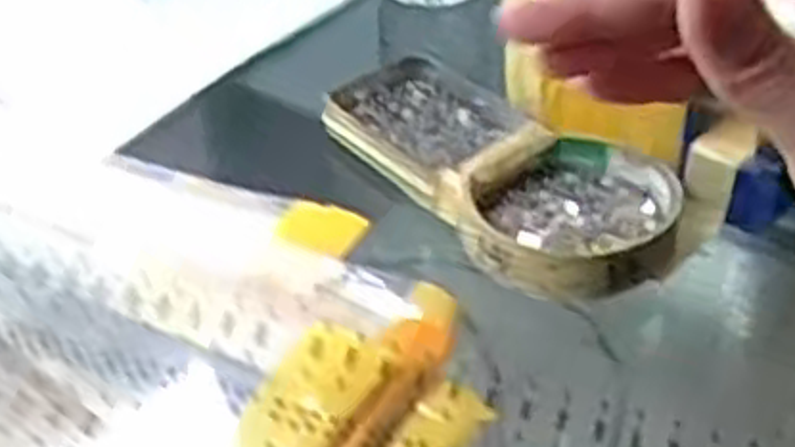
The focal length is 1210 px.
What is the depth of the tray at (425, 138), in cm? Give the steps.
Edge pixels: (322, 106), (457, 207)
True span ≈ 7.7 cm
Span in the image = √((457 - 322)² + (207 - 106)²) = 169 px
Depth = focal length · true span / span in the image = 1210 · 7.7 / 169 = 55.1 cm
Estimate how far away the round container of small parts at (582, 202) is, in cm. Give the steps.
Edge pixels: (458, 213), (682, 213)
True span ≈ 9.0 cm
Span in the image = 682 - 458 = 224 px
Depth = focal length · true span / span in the image = 1210 · 9.0 / 224 = 48.6 cm
